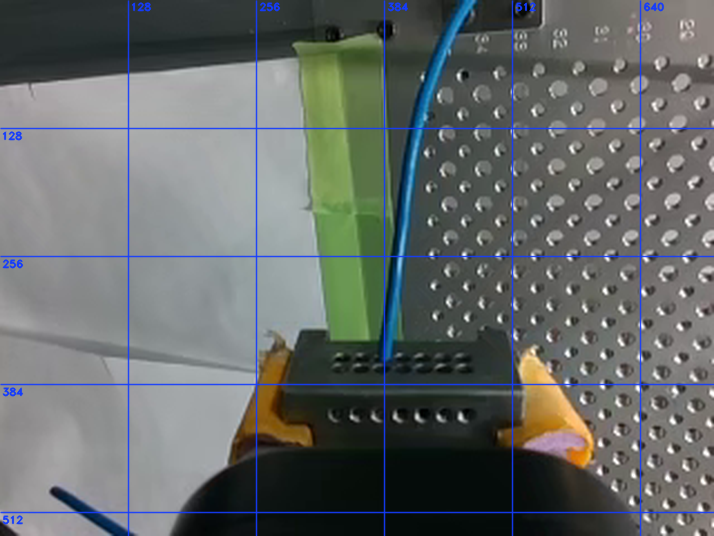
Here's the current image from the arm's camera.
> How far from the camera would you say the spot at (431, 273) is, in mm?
about 405 millimetres
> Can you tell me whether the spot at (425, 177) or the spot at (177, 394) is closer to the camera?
the spot at (425, 177)
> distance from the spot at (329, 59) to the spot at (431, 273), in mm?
about 137 millimetres
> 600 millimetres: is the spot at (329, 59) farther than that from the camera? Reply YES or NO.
NO
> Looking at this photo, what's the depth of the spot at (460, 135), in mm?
about 373 millimetres
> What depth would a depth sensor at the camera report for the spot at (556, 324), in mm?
about 391 millimetres
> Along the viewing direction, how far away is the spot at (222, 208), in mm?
about 435 millimetres
